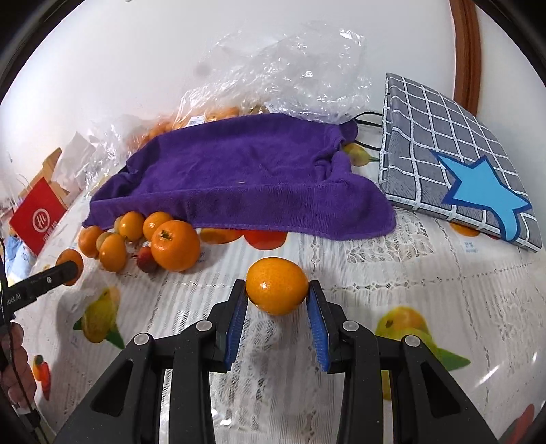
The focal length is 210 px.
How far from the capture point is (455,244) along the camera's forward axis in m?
0.136

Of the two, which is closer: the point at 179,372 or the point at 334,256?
the point at 179,372

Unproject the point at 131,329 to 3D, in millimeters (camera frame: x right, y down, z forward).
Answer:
(-118, 79, 126)

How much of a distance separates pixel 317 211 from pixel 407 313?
0.328 feet

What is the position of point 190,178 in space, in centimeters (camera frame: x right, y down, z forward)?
(-11.3, -7.0, 25.2)

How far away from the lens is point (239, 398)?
92 millimetres

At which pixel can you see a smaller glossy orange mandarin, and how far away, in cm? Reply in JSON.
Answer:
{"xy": [276, 285], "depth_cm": 10.3}

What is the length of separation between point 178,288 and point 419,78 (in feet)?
2.043

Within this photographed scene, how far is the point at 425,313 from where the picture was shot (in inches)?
4.31

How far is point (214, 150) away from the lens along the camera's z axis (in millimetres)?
302

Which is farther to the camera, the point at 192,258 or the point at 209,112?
the point at 209,112

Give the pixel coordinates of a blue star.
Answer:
[454, 171]

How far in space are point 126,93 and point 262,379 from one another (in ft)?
2.402

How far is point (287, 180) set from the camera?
21.6cm

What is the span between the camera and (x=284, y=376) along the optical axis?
0.100m

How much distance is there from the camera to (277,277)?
0.105 metres

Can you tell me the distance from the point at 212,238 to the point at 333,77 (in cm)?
29.4

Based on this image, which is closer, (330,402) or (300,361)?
(330,402)

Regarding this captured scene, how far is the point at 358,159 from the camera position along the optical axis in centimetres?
24.5
